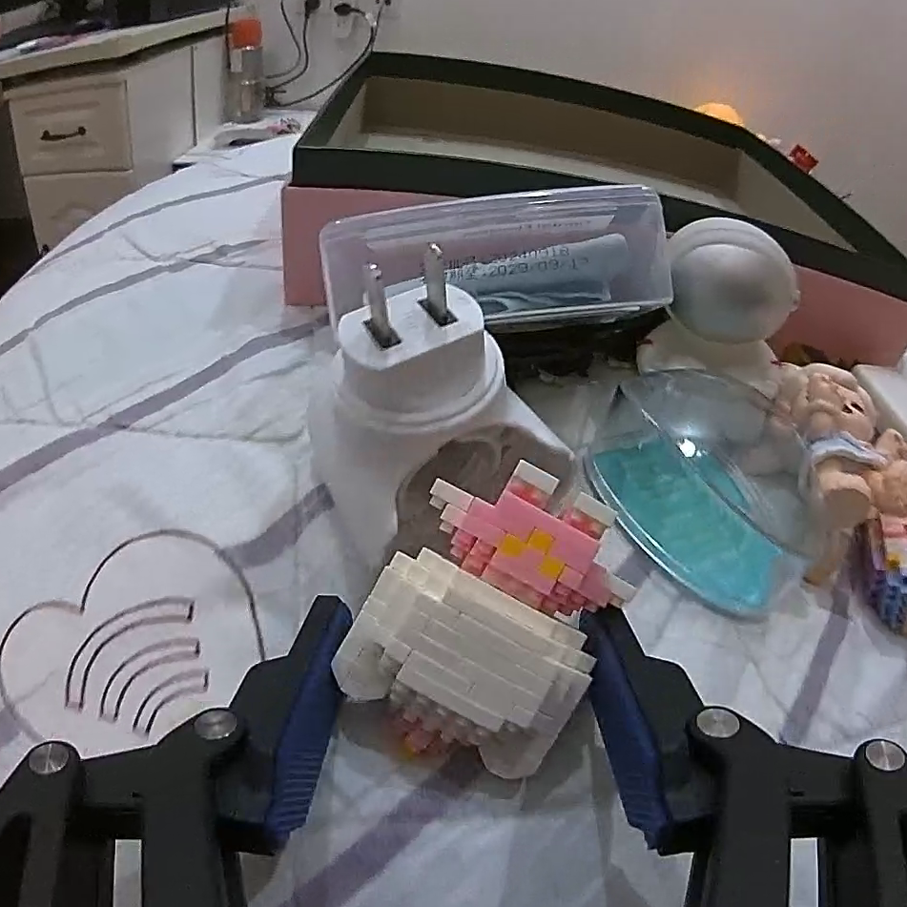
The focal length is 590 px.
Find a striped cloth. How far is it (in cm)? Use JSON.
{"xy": [111, 523], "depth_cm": 12.4}
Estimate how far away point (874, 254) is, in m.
0.235
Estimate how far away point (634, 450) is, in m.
0.169
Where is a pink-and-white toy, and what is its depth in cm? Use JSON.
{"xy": [465, 648], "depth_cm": 9.6}
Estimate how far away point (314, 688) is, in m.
0.091
